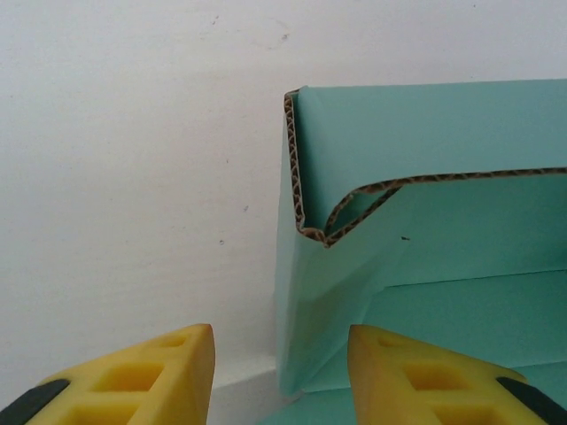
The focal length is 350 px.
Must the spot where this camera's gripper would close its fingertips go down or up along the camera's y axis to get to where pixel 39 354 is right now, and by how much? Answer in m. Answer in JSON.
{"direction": "down", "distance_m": 0.024}

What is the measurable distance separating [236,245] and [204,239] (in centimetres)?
1.5

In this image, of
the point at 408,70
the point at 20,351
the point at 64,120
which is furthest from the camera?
the point at 408,70

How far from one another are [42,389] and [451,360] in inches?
3.05

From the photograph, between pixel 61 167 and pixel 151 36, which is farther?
pixel 151 36

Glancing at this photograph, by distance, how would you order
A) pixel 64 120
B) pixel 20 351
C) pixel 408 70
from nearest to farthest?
pixel 20 351
pixel 64 120
pixel 408 70

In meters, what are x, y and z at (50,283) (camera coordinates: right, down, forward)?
(-0.099, 0.031, 0.147)

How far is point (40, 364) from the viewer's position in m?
0.14

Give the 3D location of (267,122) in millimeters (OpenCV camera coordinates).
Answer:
(-6, -45, 173)

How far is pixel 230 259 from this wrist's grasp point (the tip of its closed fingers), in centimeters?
6.9

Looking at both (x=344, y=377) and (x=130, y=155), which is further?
(x=130, y=155)

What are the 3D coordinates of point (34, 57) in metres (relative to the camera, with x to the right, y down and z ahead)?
(-0.123, -0.078, 0.173)

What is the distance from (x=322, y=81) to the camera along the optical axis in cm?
18.1

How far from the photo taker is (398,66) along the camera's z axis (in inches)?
7.34

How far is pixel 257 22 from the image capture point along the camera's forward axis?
187 mm

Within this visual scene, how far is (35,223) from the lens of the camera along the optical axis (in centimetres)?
15.3

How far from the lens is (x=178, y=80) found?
175 mm

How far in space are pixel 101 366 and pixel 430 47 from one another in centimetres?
21.0

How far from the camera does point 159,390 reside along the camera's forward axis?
60mm

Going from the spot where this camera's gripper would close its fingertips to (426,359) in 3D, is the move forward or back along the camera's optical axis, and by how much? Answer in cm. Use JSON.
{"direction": "back", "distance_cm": 2.2}

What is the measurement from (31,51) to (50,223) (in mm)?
91

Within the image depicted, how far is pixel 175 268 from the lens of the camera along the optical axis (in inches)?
6.02

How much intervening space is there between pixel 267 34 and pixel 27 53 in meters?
0.12

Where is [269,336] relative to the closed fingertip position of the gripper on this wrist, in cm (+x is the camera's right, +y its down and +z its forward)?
(-0.7, 1.9, 5.6)

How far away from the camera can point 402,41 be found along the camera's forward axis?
0.626 feet

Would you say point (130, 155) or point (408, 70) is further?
point (408, 70)

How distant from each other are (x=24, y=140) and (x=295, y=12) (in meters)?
0.15
